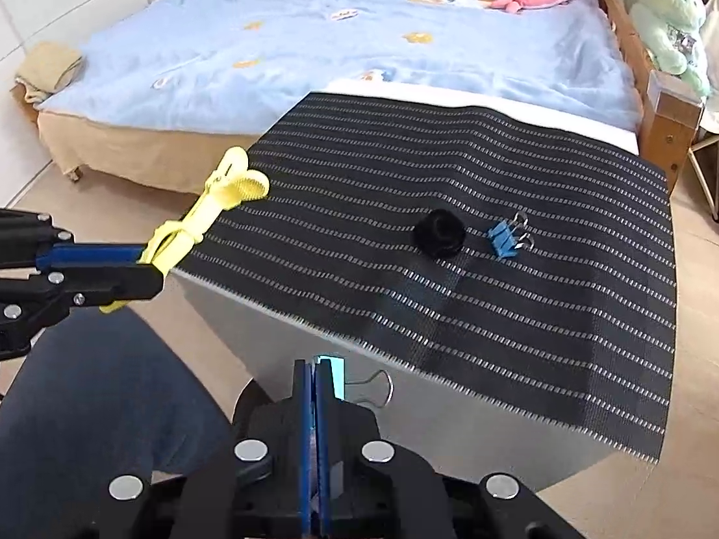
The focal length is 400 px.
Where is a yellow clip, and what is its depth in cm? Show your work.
Location: (233, 186)
Edges: (160, 270), (249, 169)
Apparent size = sqrt((249 - 160)**2 + (270 - 169)**2) = 135 px
True size ~ 6.1 cm
Depth = focal length * true size / apparent size = 400 * 6.1 / 135 = 18.1 cm
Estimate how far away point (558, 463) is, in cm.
22.7
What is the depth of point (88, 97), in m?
1.00
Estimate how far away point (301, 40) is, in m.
0.82
